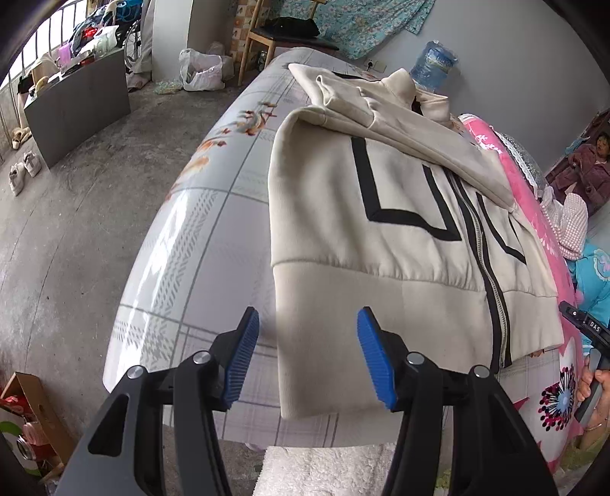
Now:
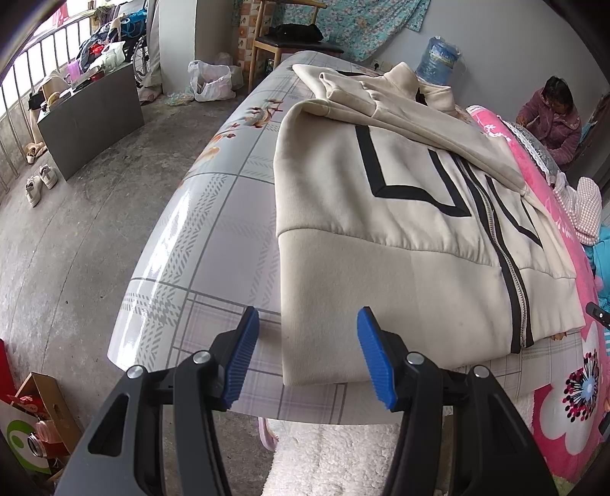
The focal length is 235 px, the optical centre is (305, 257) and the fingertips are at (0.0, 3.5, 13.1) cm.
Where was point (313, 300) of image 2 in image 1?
[309, 336]
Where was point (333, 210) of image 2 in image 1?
[329, 239]
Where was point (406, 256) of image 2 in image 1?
[397, 287]
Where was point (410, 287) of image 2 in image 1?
[400, 318]
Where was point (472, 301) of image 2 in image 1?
[457, 330]
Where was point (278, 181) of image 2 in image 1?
[273, 203]
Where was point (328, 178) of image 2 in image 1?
[324, 200]
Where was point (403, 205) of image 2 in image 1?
[397, 231]
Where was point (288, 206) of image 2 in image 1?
[284, 235]
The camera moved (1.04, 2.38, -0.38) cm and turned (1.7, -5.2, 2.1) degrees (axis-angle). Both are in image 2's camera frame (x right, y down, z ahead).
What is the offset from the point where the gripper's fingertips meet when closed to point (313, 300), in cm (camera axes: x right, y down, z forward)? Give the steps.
In image 1: (309, 336)
Lens distortion: small
With the camera's turn undone = (309, 336) rotated by (-1.7, 5.2, -2.1) degrees = (334, 344)
Shift in y = 344 - 300 = 44 px
Pixels from centre = 344 - 257 = 87 px
Depth = (focal length × move down - pixels from centre × move ahead) / shift = (235 × 2.38 - 87 × (-0.38)) / 44 = (559.3 - (-33.06)) / 44 = 592.36 / 44 = 13.5 cm
Right of the camera = (x - centre x) × depth / focal length = (313 - 305) × 13.5 / 235 = 0.5 cm
Down from the camera = (y - centre y) × depth / focal length = (300 - 257) × 13.5 / 235 = 2.5 cm
Offset = (right, down, depth) - fingertips = (0.5, 2.5, 13.5) - (0.0, 3.5, 13.1) = (0.5, -1.0, 0.4) cm
Would closing now pinch that exact spot? maybe
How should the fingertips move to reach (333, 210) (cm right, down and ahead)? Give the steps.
In image 1: (329, 239)
Lens distortion: small
With the camera's turn undone = (329, 239) rotated by (-1.7, 5.2, -2.1) degrees = (350, 245)
Shift in y = 245 - 210 = 35 px
Pixels from centre = 245 - 257 = -12 px
Depth = (focal length × move down - pixels from centre × move ahead) / shift = (235 × 2.38 - (-12) × (-0.38)) / 35 = (559.3 - 4.56) / 35 = 554.74 / 35 = 15.8 cm
Right of the camera = (x - centre x) × depth / focal length = (333 - 305) × 15.8 / 235 = 1.9 cm
Down from the camera = (y - centre y) × depth / focal length = (210 - 257) × 15.8 / 235 = -3.2 cm
Offset = (right, down, depth) - fingertips = (1.9, -3.2, 15.8) - (0.0, 3.5, 13.1) = (1.9, -6.7, 2.7) cm
Would closing now pinch that exact spot? no
